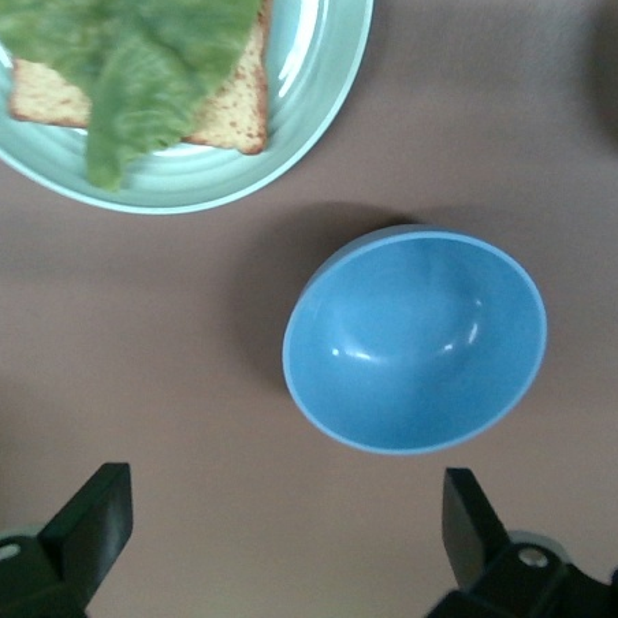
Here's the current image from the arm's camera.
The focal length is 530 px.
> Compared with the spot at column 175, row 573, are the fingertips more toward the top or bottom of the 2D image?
The fingertips are nearer the top of the 2D image than the spot at column 175, row 573.
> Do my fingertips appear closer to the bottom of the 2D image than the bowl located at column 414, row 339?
Yes.
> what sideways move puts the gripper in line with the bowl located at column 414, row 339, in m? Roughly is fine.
0.07 m to the right to line up with the bowl located at column 414, row 339.
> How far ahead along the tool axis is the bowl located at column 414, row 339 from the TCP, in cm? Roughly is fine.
15 cm from the fingertips.
